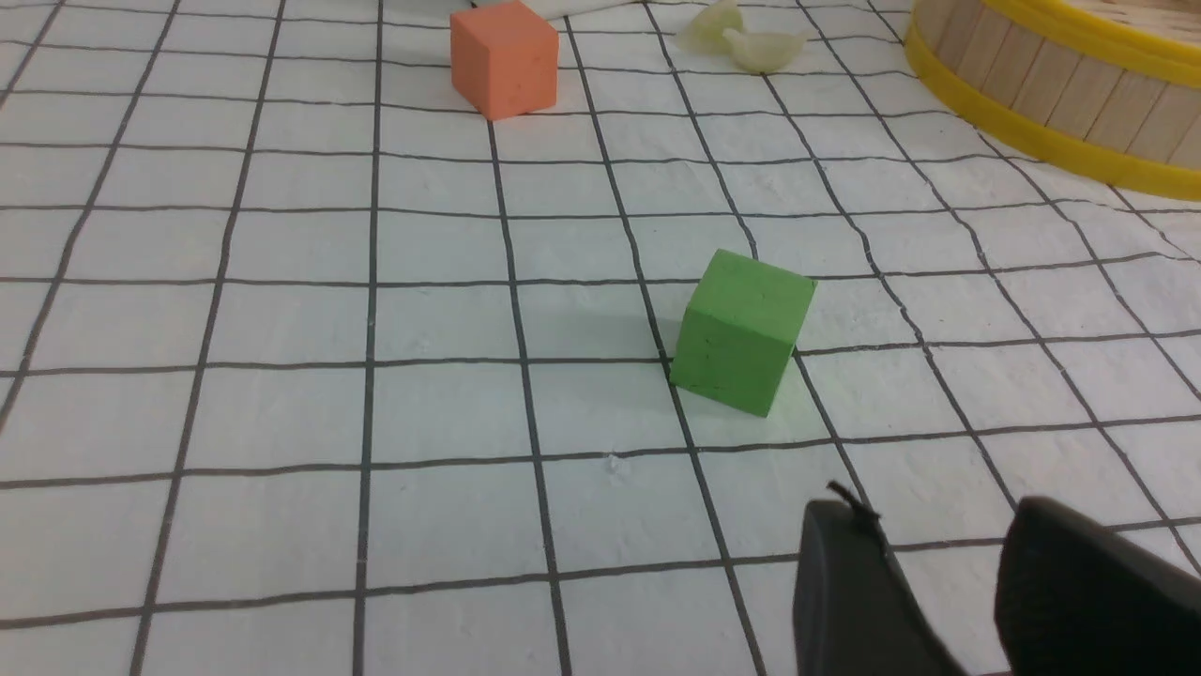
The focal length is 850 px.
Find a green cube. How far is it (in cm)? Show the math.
Location: (748, 306)
Opposite edges: (714, 399), (764, 262)
Size in pixels = sqrt((764 - 714)^2 + (399 - 262)^2) = 146 px
Physical size ≈ 4.8 cm
Depth = focal length * physical size / size in pixels = 850 * 4.8 / 146 = 27.9 cm
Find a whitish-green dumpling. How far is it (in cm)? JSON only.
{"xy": [765, 53], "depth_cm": 45.7}
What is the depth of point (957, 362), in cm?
30.4
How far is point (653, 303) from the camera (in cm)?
30.8
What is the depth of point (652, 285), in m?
0.315
